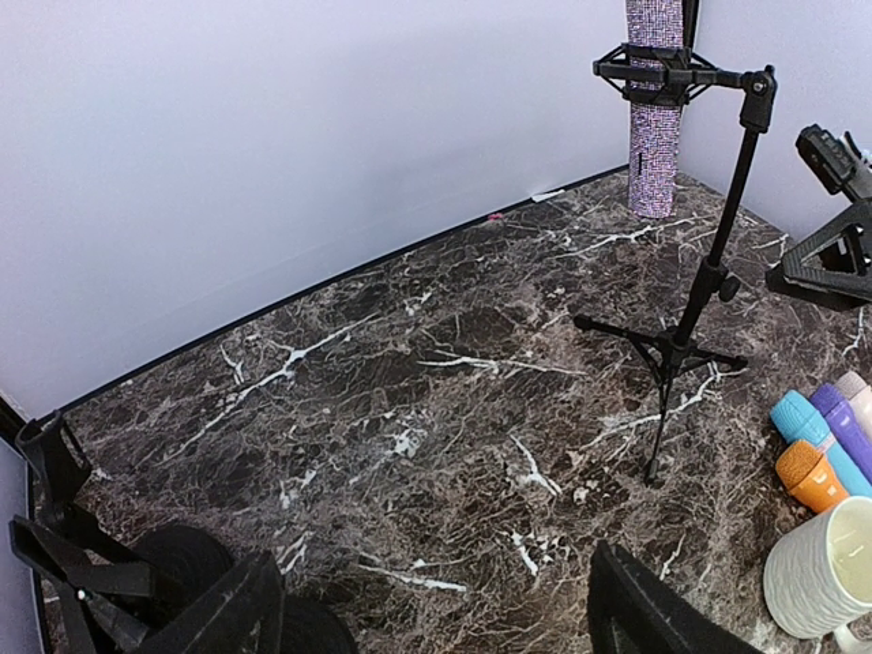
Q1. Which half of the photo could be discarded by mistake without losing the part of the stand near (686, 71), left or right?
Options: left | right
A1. left

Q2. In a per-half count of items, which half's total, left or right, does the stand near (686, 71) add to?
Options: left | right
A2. right

